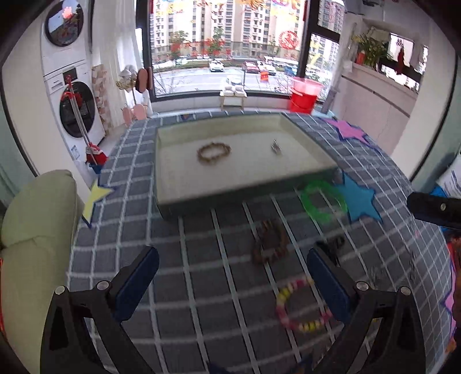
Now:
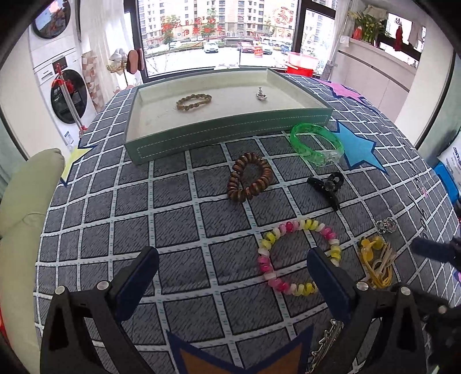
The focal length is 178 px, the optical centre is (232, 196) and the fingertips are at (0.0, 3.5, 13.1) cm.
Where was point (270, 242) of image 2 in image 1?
[285, 297]
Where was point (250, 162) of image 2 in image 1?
[270, 228]
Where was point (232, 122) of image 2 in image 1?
[252, 186]
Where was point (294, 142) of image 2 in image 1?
[305, 203]
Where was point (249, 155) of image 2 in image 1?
[269, 222]
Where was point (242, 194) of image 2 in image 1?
[264, 259]
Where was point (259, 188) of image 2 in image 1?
[278, 255]
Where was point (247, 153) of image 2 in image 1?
[267, 220]
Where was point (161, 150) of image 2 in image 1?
[190, 209]
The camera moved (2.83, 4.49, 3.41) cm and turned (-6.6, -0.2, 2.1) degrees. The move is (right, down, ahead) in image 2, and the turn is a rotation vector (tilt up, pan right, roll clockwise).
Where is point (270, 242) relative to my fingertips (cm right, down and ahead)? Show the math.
In image 1: (285, 297)
Lens distortion: too large to triangulate
Estimated depth: about 13.4 cm
Right of the camera: about 3.0 cm
Down from the camera: about 3.6 cm
From the fingertips = (right, down, depth) - fingertips = (3.0, 3.6, 13.4) - (0.0, 3.5, 13.1) = (3.0, 0.1, 0.3) cm
Is that point where the fingertips would close? maybe
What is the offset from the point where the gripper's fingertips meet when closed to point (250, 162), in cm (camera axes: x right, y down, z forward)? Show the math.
In image 1: (270, 228)
Lens distortion: small
Corrected for the turn = (270, 228) rotated by (6.6, 0.2, -2.1) degrees = (271, 206)
Disparity in y = 206 - 162 = 44 px
Pixels from centre = 206 - 196 = 10 px
Depth = (focal length * move down - pixels from centre * move ahead) / disparity = (178 * 4.49 - 10 * 3.41) / 44 = (799.22 - 34.1) / 44 = 765.12 / 44 = 17.4 cm
Right of the camera: about 1.8 cm
Down from the camera: about -3.5 cm
From the fingertips = (right, down, depth) - fingertips = (1.8, -3.5, 17.4) - (0.0, 3.5, 13.1) = (1.8, -7.0, 4.3) cm
Is that point where the fingertips would close? no
